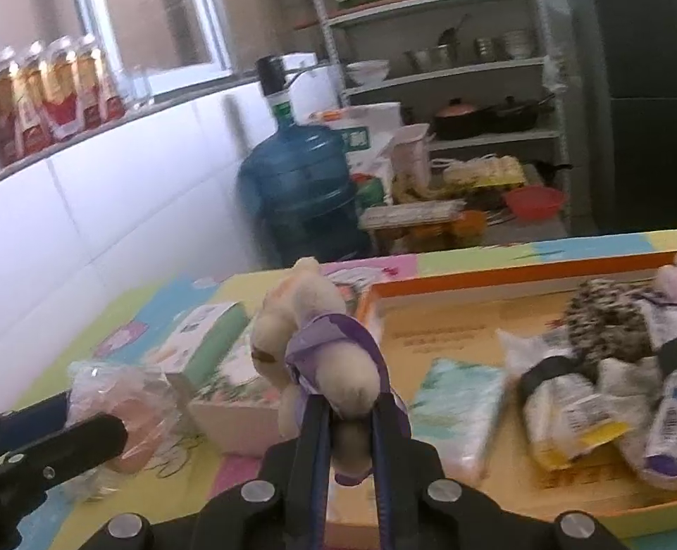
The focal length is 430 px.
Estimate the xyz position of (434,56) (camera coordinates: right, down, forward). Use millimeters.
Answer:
(440, -1031, 1815)

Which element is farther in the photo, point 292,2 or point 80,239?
point 292,2

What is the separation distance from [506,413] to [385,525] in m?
0.205

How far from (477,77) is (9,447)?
2252 mm

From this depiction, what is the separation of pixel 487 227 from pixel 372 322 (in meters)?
0.895

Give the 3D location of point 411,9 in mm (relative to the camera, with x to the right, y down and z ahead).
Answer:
(329, -1243, 1724)

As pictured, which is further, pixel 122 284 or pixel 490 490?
pixel 122 284

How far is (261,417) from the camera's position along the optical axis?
0.243 meters

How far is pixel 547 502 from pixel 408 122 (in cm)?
211.5

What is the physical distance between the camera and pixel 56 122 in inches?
21.73

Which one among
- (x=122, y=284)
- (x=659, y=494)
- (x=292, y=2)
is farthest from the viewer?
(x=292, y=2)

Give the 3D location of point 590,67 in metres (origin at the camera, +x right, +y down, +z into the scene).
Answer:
(1.124, -0.953, 1.548)

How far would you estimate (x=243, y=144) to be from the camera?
1109mm

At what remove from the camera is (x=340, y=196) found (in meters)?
1.089

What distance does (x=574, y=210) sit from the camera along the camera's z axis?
2015 millimetres

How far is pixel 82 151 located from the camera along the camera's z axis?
61.4 centimetres

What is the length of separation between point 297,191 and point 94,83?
57.6 cm

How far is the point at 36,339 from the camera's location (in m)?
0.508

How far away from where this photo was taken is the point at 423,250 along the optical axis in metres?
1.071

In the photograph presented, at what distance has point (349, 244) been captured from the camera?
1142 mm

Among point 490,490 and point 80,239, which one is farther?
point 80,239

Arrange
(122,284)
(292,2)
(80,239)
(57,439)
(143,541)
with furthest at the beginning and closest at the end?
(292,2), (122,284), (80,239), (57,439), (143,541)

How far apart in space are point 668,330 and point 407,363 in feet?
0.617
